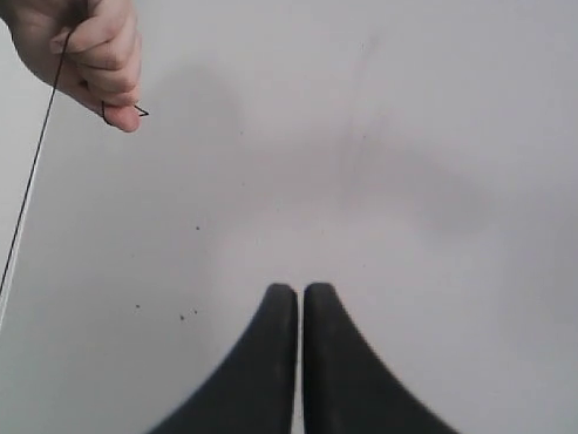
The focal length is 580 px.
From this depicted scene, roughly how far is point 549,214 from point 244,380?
0.715 meters

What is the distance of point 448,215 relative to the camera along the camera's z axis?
2.551 feet

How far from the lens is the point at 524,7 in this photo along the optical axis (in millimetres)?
777

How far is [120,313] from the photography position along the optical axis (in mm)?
1026

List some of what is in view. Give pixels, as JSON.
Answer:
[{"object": "string", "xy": [7, 262]}]

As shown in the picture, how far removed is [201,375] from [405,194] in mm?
418

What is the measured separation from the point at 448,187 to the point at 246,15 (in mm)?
504

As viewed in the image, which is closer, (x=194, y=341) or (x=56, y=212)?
(x=194, y=341)

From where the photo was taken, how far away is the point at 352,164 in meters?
0.865

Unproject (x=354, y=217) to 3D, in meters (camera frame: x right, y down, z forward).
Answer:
(0.096, 0.001, 0.845)

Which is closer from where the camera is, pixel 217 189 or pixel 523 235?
pixel 523 235

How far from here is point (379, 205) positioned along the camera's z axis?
830 mm

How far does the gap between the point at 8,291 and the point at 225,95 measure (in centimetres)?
58.3

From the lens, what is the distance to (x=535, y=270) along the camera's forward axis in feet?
2.336

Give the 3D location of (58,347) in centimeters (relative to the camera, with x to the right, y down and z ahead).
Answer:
(-41.1, 23.1, 107.9)

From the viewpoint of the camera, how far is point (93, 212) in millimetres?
1112

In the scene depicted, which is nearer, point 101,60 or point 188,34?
point 101,60

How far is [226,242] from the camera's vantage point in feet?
3.113
